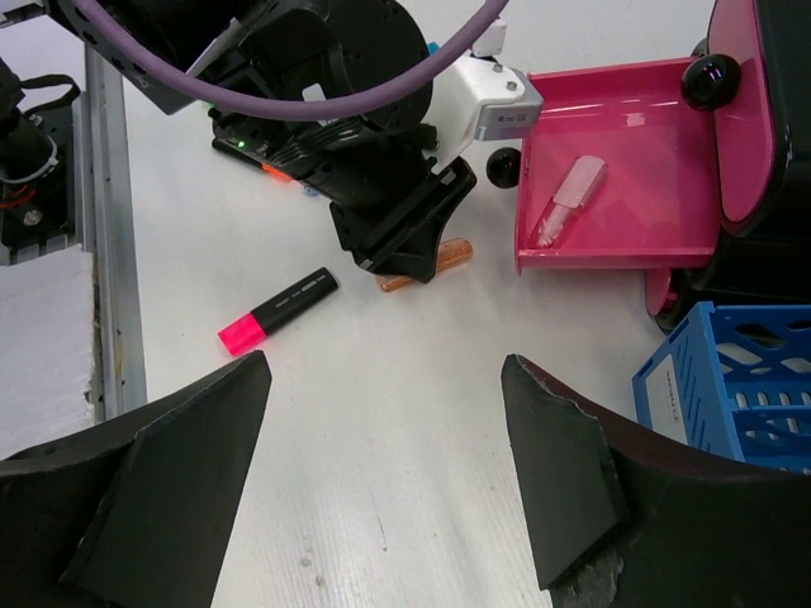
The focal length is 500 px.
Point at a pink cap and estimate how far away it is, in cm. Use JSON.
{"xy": [243, 335], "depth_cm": 40.1}
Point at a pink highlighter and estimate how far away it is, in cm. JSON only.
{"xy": [584, 180], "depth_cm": 35.7}
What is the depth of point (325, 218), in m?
0.464
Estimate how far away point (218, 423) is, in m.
0.111
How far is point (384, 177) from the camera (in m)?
0.300
